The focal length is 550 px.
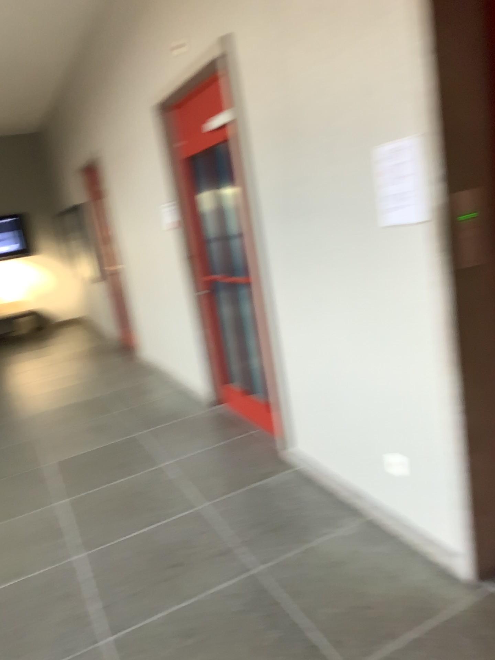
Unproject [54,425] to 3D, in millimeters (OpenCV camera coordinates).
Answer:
(-1687, 845, 4734)

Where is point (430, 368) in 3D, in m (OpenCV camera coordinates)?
(0.71, 0.16, 2.13)

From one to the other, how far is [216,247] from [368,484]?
85.3 inches

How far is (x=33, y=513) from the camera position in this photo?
3.26 meters

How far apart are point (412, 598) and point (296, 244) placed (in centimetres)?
169

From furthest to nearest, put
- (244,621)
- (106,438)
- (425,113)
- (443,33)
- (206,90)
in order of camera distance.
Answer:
(106,438), (206,90), (244,621), (425,113), (443,33)

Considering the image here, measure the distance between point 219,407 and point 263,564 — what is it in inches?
82.1

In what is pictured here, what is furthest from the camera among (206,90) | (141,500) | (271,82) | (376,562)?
(206,90)

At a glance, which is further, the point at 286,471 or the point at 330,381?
the point at 286,471

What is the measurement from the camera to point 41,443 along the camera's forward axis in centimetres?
437

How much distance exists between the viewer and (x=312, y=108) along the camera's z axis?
243 cm

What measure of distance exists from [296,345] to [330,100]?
1.31 meters

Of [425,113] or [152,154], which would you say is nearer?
[425,113]

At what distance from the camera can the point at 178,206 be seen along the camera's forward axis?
438 cm

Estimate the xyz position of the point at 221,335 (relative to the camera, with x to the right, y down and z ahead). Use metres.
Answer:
(-0.21, 0.06, 4.36)

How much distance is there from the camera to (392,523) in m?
2.56

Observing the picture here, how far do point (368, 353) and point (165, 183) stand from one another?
2.68 m

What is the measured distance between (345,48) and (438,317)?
3.65ft

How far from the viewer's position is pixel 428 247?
6.52 ft

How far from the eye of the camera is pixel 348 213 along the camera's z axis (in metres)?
2.38

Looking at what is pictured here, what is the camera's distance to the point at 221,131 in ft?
11.5

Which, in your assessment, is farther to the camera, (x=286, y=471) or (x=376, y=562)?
(x=286, y=471)

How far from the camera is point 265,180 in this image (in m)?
2.94
